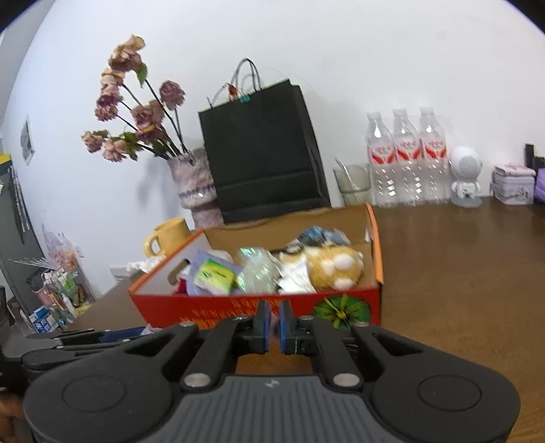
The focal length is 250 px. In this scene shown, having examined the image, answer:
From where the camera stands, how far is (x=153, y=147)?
0.609 meters

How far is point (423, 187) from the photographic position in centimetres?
50.9

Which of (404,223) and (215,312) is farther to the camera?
(404,223)

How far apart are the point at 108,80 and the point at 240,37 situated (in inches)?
14.42

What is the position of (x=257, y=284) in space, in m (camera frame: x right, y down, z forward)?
(-0.021, 0.052, 0.334)

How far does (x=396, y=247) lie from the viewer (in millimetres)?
392

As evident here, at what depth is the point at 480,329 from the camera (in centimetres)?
18.9

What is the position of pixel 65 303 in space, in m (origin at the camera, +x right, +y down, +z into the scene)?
(-1.500, 0.419, 1.331)

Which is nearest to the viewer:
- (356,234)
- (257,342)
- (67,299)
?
(257,342)

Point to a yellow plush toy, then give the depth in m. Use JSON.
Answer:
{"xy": [336, 268], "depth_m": 0.305}

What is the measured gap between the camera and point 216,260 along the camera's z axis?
393 millimetres

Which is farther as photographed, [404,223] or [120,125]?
[120,125]

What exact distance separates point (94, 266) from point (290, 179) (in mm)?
1471

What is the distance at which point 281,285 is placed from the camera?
295mm

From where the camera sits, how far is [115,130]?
31.00 inches

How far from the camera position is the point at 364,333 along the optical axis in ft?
0.268

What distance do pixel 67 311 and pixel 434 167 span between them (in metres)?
2.195

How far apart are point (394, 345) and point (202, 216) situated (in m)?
0.663
